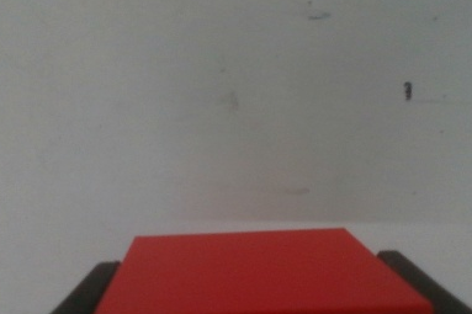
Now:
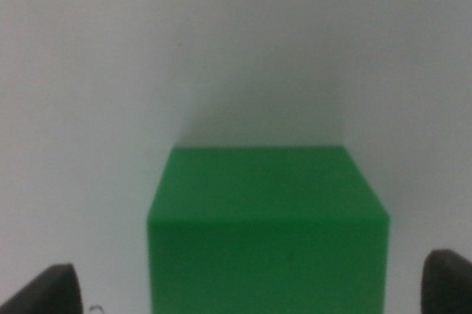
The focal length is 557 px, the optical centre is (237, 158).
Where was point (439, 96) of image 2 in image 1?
out of view
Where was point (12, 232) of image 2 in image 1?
out of view
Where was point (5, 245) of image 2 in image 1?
out of view
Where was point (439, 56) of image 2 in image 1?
out of view
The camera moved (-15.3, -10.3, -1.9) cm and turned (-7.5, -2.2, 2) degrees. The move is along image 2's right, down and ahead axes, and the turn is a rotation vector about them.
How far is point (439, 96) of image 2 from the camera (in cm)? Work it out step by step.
Match in image 1: out of view, so can't triangulate
Depth ~ 16.0 cm
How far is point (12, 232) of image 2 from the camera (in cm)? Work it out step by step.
Match in image 1: out of view, so can't triangulate
Depth ~ 16.8 cm
